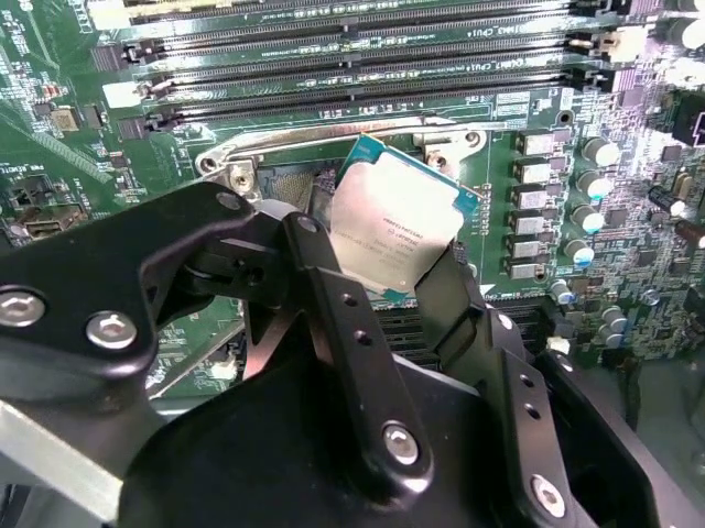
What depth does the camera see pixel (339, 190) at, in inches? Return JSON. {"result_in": 5}
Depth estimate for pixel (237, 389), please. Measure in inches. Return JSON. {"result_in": 3}
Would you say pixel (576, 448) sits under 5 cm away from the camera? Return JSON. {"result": false}
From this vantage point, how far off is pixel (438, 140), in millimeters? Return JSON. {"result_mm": 151}
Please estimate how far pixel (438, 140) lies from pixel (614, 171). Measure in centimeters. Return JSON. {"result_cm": 7}
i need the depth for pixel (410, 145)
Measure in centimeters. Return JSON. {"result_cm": 15}
